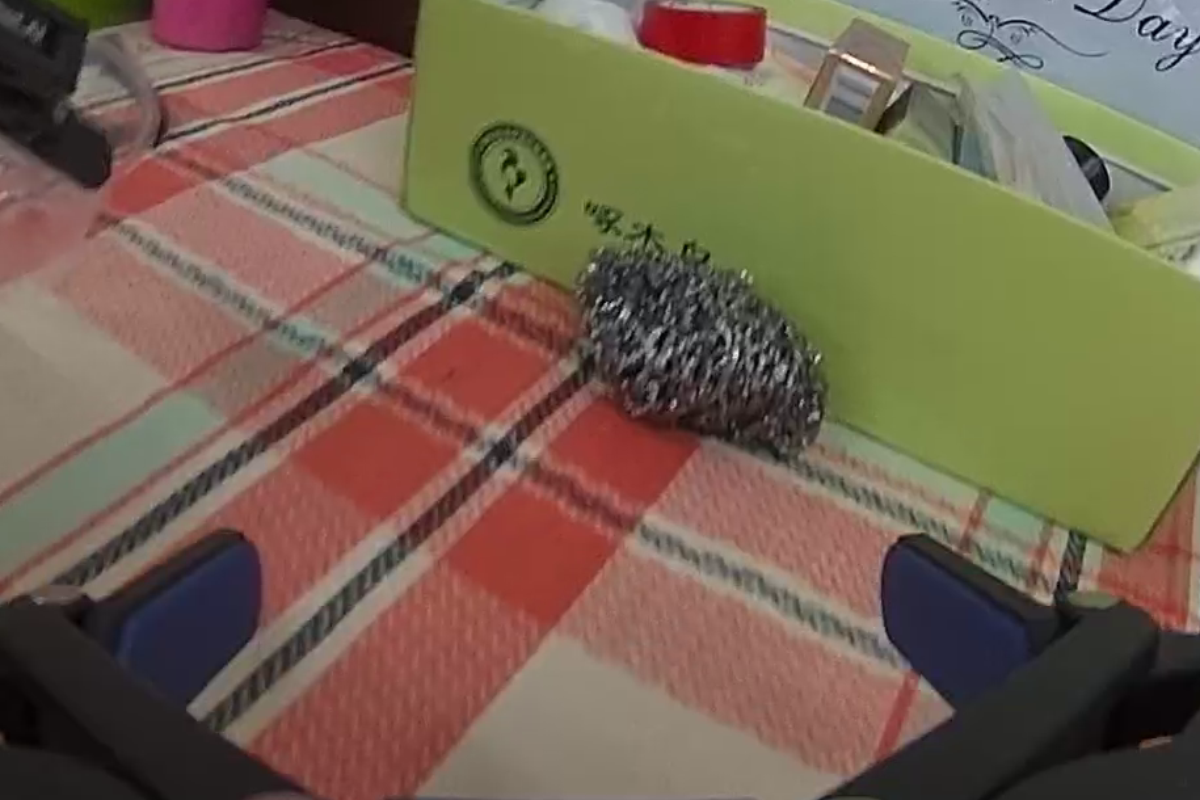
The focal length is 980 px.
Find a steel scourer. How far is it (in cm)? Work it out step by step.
Location: (699, 349)
Endpoints: (578, 302), (826, 387)
Apparent size = sqrt((826 - 578)^2 + (387 - 302)^2) = 262 px
Actual size: about 7.4 cm
Depth = focal length * actual size / apparent size = 980 * 7.4 / 262 = 27.7 cm
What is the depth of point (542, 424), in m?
0.271
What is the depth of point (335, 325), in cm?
29.1
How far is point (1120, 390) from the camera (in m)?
0.234
